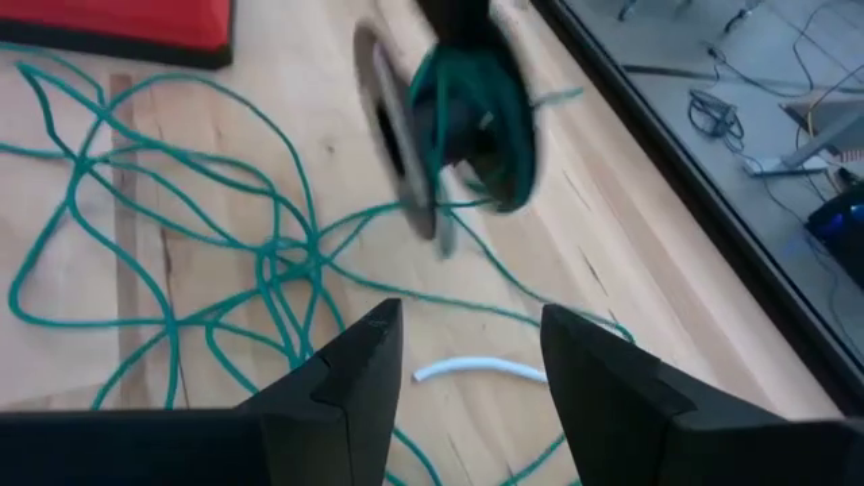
From the hand camera's perspective, the small spool at pixel (481, 153) is offset from the gripper centerline by 35 mm up.
